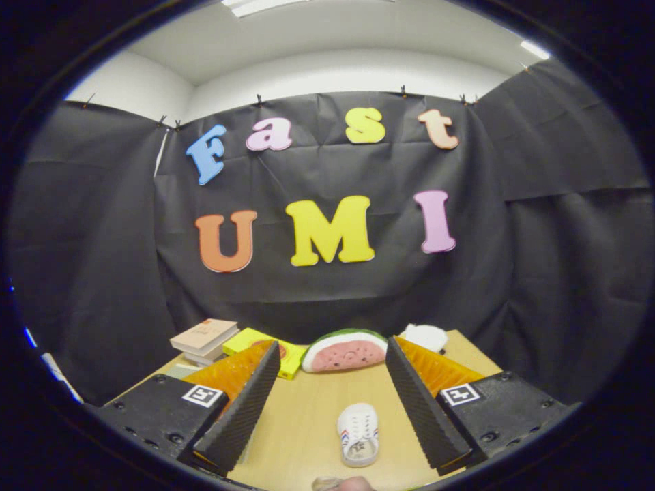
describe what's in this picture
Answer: A fisheye view of two black and orange gripper jaws over a wooden table with a small white shoe, a watermelon-slice toy and some books, in front of a black curtain with colourful letters spelling Fast UMI.
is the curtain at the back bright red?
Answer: No, the curtain is black.
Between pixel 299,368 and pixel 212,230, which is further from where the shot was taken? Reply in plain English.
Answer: Pixel 212,230.
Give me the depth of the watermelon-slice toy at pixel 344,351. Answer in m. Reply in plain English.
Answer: About 0.594 m.
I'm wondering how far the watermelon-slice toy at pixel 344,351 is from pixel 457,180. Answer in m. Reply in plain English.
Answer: Best guess: 0.934 m.
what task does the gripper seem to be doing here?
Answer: Probably picking up a small shoe
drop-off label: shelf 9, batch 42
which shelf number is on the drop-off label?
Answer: Shelf 9
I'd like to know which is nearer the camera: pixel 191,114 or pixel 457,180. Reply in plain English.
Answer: pixel 457,180
